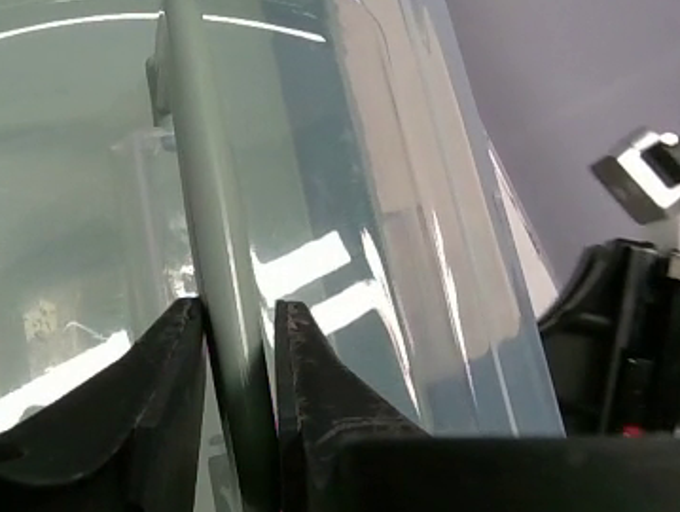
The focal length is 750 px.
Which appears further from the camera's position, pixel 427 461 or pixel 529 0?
pixel 529 0

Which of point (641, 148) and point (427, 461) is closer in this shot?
point (427, 461)

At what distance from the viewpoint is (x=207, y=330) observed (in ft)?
0.422

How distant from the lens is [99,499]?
5.5 cm

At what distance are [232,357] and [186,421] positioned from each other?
23mm

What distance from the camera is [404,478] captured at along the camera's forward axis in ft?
0.110

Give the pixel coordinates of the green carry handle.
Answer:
(197, 150)

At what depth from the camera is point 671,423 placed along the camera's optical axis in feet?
1.067

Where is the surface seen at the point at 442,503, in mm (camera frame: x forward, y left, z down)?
(33, -4, 11)

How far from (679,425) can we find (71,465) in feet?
1.049

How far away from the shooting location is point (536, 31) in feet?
2.066

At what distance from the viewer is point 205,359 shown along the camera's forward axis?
0.418ft

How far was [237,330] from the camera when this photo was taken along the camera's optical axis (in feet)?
0.410

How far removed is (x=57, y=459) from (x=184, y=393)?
3.2cm

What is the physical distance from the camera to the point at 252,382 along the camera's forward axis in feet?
0.413

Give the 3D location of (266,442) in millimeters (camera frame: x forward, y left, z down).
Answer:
(123, 12, 31)

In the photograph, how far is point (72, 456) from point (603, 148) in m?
0.619

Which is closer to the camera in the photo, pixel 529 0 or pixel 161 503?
pixel 161 503
